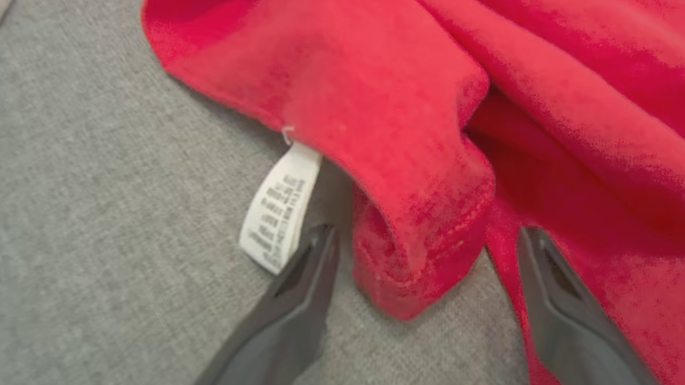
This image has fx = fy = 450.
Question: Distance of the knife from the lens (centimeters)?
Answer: This image doesn't seem to have a knife in it.

Question: How far into the scene is the white care label, counting from the camera (centimeters)?
Answer: 11.1 cm

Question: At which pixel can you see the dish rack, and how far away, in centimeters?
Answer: I can't tell, because I don't see any dish rack.

